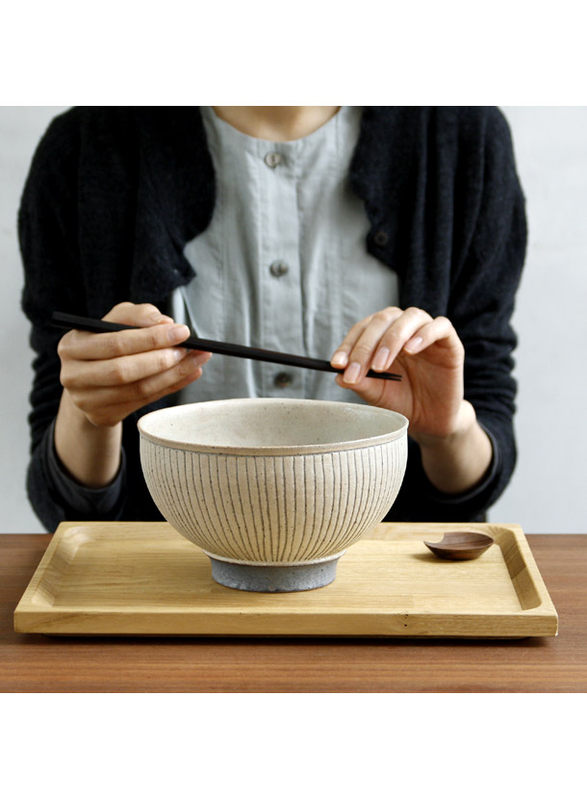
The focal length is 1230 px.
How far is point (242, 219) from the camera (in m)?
1.089
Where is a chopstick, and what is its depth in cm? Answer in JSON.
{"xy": [210, 346], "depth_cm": 80.6}
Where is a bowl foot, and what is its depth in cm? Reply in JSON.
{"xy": [273, 576], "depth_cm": 72.0}
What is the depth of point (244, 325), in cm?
108.6
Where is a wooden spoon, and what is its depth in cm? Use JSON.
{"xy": [461, 546], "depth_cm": 79.8}
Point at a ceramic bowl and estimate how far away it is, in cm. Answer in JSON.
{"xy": [273, 483], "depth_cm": 67.1}
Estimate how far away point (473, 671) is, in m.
0.659
